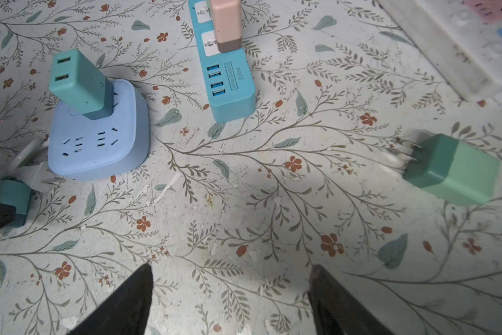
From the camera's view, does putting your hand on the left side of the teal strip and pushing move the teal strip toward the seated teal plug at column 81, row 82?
No.

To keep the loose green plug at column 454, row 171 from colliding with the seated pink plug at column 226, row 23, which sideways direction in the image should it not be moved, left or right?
Left.

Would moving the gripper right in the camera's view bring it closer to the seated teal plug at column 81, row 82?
No.

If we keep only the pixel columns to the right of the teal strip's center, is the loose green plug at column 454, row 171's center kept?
Yes.

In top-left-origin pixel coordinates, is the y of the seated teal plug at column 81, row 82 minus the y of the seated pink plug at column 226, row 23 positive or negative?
Positive.

